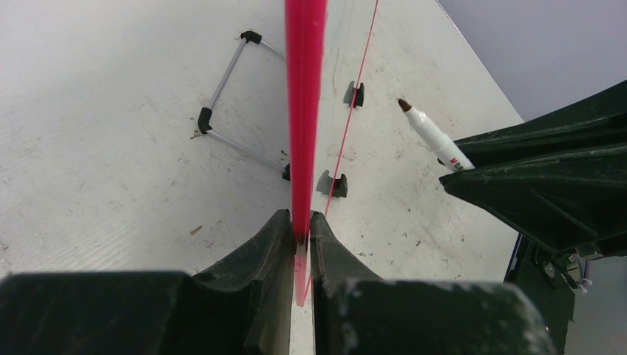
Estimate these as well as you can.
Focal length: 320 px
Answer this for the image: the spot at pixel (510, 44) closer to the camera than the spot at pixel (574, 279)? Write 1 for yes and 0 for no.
0

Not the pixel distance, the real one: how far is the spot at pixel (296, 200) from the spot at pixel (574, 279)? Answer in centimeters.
71.3

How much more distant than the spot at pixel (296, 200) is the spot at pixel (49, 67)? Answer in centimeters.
16.8

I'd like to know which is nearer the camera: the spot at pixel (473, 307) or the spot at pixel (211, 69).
spot at pixel (473, 307)

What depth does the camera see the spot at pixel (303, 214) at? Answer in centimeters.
10.4

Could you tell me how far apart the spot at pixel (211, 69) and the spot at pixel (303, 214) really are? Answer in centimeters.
29.1

